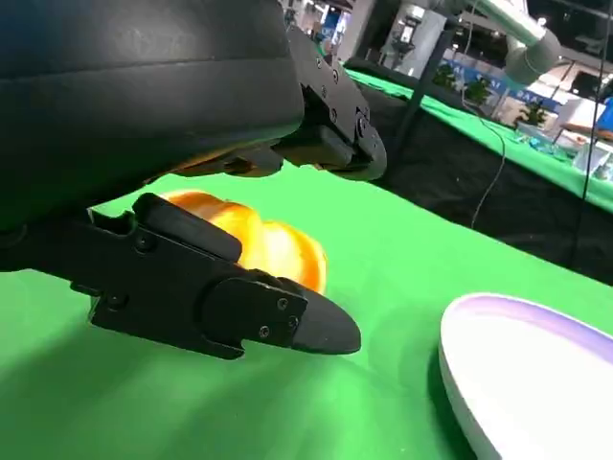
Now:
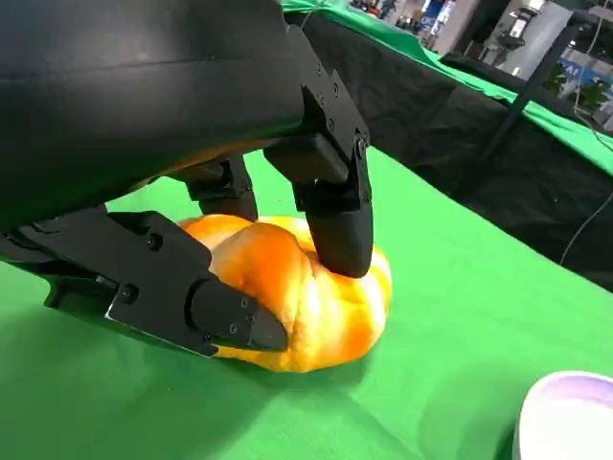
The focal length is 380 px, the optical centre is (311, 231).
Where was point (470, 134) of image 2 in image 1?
[379, 130]
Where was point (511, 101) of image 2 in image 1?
[409, 96]
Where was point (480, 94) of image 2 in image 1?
[382, 93]
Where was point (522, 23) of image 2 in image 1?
[410, 30]
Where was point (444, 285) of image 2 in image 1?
[373, 250]
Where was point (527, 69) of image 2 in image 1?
[418, 69]
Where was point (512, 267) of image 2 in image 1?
[427, 233]
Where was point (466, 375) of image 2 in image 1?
[399, 312]
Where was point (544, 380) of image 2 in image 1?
[454, 303]
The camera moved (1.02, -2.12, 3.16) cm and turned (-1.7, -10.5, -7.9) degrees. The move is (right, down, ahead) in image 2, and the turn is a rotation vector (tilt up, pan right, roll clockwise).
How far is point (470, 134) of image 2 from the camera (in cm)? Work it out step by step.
Match in image 1: (379, 130)
Lens distortion: small
With the camera's turn undone = (379, 130) rotated by (1.7, 10.5, 7.9) degrees = (470, 128)
Parallax in y = 128 - 134 = -6 px, too small to triangulate
Depth ~ 79.1 cm
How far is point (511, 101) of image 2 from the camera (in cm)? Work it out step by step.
Match in image 1: (409, 96)
Lens distortion: small
With the camera's turn undone = (409, 96) rotated by (1.7, 10.5, 7.9) degrees = (510, 94)
Parallax in y = 94 - 101 = -7 px, too small to triangulate
Depth ~ 75.7 cm
